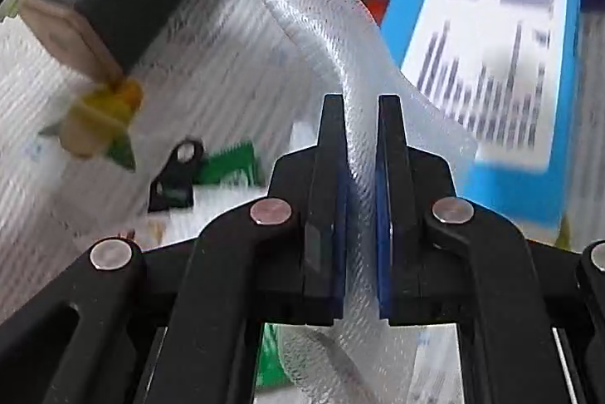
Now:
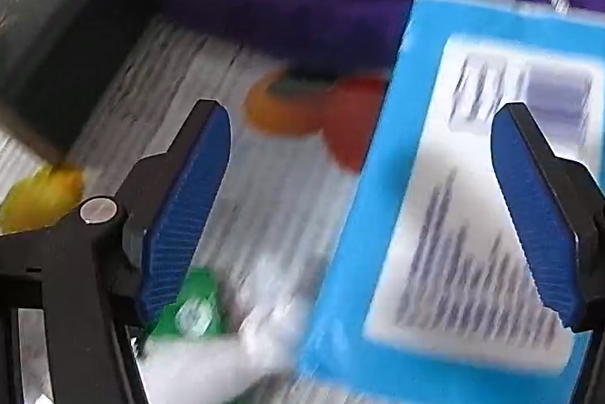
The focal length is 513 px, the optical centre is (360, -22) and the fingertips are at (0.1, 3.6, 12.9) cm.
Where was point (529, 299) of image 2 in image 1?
[512, 113]
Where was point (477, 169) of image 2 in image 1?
[467, 22]
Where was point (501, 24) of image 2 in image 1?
out of view
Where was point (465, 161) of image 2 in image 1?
[457, 16]
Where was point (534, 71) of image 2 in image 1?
out of view
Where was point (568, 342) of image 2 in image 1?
[547, 146]
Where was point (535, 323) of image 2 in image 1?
[518, 130]
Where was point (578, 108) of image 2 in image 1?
out of view
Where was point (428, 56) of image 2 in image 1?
out of view
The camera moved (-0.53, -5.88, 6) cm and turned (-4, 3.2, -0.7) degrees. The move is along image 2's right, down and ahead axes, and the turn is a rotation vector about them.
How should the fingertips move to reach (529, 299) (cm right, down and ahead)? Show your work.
Same point in image 1: (512, 113)
Lens distortion: too large to triangulate
Depth ~ 12.6 cm
Right of the camera ~ 5.1 cm
Down from the camera ~ 9.6 cm
From the fingertips = (right, down, depth) - fingertips = (5.1, 9.6, 12.6) - (0.1, 3.6, 12.9) = (5.0, 6.0, -0.3) cm
Between the fingers? no
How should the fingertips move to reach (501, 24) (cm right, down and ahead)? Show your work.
Same point in image 1: out of view, so can't triangulate
Depth ~ 19.5 cm
Right of the camera = (x - centre x) * depth / focal length = (501 - 360) * 19.5 / 513 = 5.4 cm
Down from the camera = (y - centre y) * depth / focal length = (24 - (-22)) * 19.5 / 513 = 1.7 cm
From the fingertips = (right, down, depth) - fingertips = (5.4, 1.7, 19.5) - (0.1, 3.6, 12.9) = (5.3, -1.9, 6.6) cm
Between the fingers? no
